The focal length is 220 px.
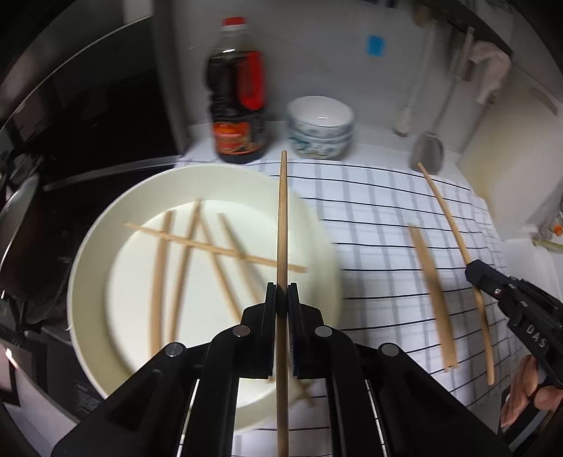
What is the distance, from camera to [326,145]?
1.071 ft

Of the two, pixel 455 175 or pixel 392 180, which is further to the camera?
pixel 455 175

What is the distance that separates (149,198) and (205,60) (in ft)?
0.906

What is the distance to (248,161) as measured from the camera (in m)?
0.366

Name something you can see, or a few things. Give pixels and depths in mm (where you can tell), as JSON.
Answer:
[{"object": "cream plate", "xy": [88, 267]}, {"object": "dark sauce bottle", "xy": [239, 116], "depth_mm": 294}, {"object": "pale cutting board", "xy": [510, 158]}, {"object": "metal spatula", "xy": [428, 151], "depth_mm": 345}]

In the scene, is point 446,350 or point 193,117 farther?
point 193,117

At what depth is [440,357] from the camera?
197 mm

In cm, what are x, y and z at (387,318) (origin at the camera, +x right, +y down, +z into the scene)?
(13.3, 10.5, 23.3)

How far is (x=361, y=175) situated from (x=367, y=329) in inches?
9.92

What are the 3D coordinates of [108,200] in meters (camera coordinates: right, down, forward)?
(-0.338, -0.068, 0.317)

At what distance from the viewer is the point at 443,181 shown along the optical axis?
0.354 meters

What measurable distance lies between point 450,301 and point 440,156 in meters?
0.308

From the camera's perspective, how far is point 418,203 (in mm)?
342

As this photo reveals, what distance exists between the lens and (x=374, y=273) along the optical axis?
0.875 ft

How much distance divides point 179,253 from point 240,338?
7.88 inches

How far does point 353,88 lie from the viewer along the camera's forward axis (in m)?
0.339

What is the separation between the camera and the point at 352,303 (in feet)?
0.799

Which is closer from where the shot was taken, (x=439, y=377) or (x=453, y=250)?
(x=439, y=377)
